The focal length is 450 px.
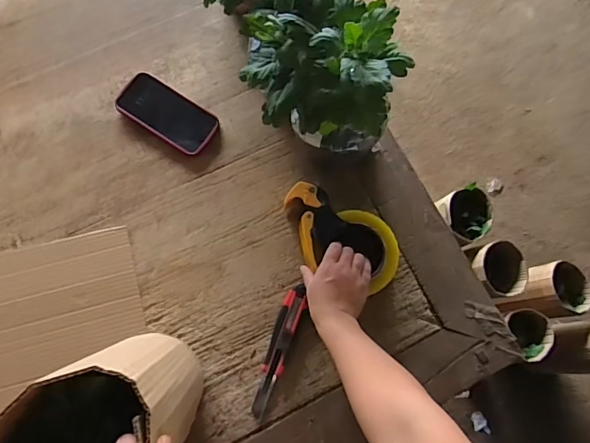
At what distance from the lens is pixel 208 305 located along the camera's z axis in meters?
0.65

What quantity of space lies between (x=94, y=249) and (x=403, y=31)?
1.22 m

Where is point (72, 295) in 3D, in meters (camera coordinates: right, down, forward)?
(-0.320, 0.106, 0.640)

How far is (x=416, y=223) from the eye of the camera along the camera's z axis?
2.249ft

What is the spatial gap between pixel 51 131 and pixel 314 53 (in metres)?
0.47

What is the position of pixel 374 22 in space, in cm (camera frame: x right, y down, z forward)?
(7.9, -20.0, 44.7)

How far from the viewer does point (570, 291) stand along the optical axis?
102.6cm

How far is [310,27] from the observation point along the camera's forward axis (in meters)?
0.48

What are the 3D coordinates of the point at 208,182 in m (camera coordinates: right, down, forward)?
(-0.135, -0.060, 0.692)

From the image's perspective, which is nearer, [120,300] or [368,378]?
[368,378]

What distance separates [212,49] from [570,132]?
1162mm

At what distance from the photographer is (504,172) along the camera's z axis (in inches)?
55.30

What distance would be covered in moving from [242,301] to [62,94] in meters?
0.45

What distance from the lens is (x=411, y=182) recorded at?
2.287 ft

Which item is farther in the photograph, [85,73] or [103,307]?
[85,73]

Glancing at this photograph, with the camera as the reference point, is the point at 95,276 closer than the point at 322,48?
No

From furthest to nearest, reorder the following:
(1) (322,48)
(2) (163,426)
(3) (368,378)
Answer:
1. (1) (322,48)
2. (3) (368,378)
3. (2) (163,426)

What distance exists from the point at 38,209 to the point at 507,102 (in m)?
1.36

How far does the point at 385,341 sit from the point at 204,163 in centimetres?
38.3

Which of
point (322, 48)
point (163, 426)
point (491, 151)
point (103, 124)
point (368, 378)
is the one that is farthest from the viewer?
point (491, 151)

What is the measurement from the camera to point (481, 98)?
4.689 feet

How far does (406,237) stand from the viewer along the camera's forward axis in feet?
2.24

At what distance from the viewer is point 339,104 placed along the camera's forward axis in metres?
0.49
